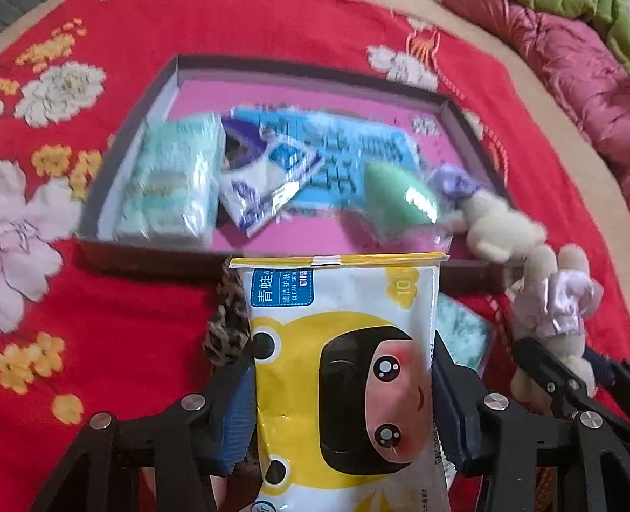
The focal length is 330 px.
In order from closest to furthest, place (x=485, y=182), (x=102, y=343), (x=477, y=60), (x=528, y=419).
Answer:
(x=528, y=419) → (x=102, y=343) → (x=485, y=182) → (x=477, y=60)

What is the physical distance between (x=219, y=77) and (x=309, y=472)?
0.330 m

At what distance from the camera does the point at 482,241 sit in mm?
194

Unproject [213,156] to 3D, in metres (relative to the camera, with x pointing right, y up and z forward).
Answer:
(-0.058, 0.055, 0.176)

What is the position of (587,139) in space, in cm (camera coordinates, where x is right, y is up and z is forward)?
(61.6, 26.8, 53.6)

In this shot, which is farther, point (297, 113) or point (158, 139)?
point (297, 113)

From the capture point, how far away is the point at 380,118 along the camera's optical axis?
12.16 inches

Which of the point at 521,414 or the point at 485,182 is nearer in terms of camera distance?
the point at 521,414

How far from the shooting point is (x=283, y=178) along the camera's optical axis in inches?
8.29

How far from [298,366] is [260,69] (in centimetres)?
29.3

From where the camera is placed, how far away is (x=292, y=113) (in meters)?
0.283

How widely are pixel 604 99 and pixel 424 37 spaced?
0.511 m

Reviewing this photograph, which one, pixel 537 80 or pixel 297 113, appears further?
pixel 537 80

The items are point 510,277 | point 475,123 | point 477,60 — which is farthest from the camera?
point 477,60

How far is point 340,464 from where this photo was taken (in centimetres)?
9.4

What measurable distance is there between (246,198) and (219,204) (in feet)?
0.059

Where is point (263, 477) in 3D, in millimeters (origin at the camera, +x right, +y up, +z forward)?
(-18, -70, 88)

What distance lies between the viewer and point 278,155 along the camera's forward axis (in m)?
0.214

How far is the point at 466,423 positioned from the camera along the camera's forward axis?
6.9cm

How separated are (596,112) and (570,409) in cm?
78.7

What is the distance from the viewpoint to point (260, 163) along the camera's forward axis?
0.686ft

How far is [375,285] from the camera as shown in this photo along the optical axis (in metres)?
0.113

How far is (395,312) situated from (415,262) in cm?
2.0
